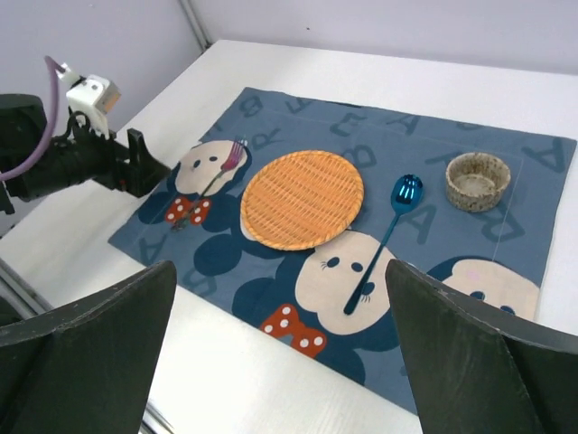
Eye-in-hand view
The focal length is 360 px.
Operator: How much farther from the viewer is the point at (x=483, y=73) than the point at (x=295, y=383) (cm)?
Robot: Approx. 21.1 centimetres.
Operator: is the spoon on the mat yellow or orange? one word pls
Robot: Blue
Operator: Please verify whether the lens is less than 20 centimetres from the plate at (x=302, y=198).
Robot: Nope.
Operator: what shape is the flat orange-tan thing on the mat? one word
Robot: Round
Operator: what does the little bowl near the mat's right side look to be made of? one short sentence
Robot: It looks like a woven natural fiber, similar to wicker.
